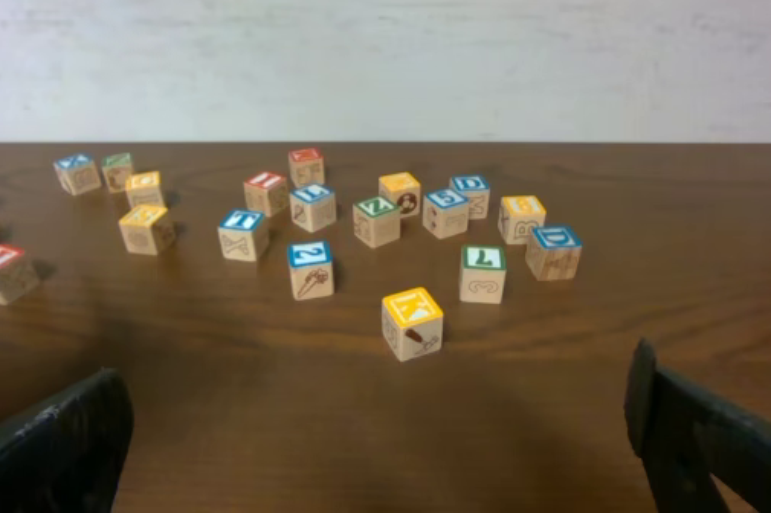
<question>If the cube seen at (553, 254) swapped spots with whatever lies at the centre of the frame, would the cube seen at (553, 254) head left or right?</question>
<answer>Left.</answer>
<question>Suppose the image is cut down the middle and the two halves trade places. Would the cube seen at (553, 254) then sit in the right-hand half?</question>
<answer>No.</answer>
